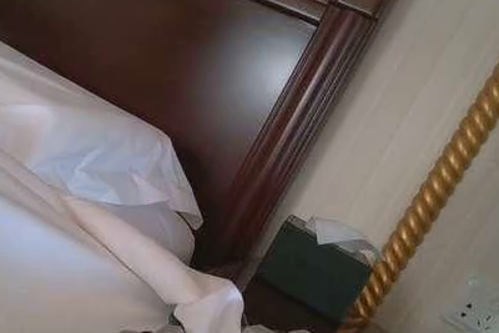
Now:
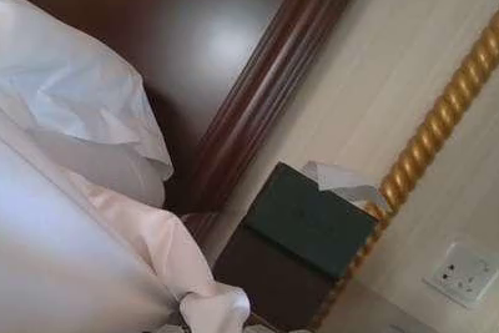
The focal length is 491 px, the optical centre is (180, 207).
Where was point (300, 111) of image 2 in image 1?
[318, 161]
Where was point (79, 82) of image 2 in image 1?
[112, 157]
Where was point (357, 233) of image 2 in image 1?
[355, 282]
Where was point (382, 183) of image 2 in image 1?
[397, 227]
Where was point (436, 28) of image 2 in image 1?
[442, 80]
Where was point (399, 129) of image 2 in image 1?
[413, 175]
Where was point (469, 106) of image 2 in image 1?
[478, 152]
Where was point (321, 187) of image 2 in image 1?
[319, 241]
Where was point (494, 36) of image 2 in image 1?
[497, 87]
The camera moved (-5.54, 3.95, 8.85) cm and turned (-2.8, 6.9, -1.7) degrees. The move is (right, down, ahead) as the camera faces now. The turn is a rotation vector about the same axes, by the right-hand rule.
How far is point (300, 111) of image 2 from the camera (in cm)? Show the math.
Match in image 1: (318, 161)
Lens distortion: small
With the camera's turn undone = (318, 161) rotated by (2.8, -6.9, 1.7) degrees = (258, 141)
Parallax in x = 258 - 300 = -42 px
Pixels from centre = 258 - 180 = 78 px
Depth = (focal length · move right - pixels from centre · move ahead) / parallax = (491 · (-5.54) - 78 · 8.85) / (-42) = (-2720.14 - 690.3) / (-42) = -3410.44 / (-42) = 81.2 cm
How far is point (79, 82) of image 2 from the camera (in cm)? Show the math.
Match in image 1: (112, 157)
Lens distortion: small
With the camera's turn undone = (112, 157) rotated by (2.8, -6.9, 1.7) degrees = (52, 128)
Parallax in y = 128 - 82 = 46 px
Pixels from centre = 128 - 207 = -79 px
Depth = (focal length · move down - pixels from centre · move ahead) / parallax = (491 · 3.95 - (-79) · 8.85) / 46 = (1939.45 - (-699.15)) / 46 = 2638.6 / 46 = 57.4 cm
